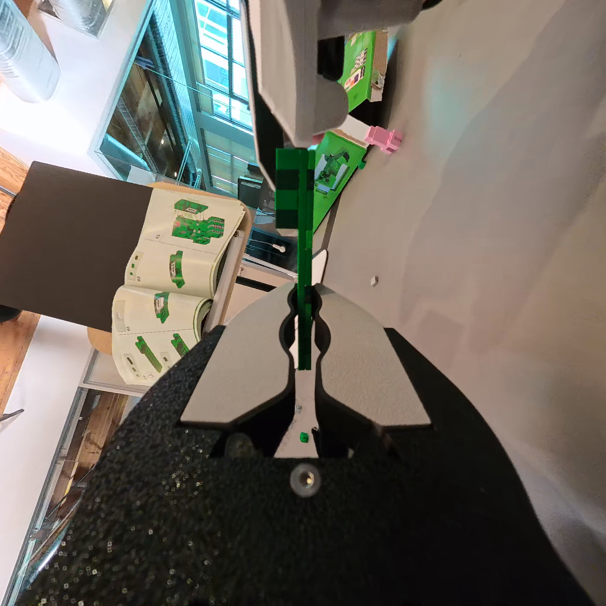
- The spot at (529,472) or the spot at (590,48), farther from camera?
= spot at (590,48)
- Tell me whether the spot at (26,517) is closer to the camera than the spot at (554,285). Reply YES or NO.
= NO.
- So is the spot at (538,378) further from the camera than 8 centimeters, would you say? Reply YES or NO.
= YES.
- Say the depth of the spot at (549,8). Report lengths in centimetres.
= 15.6
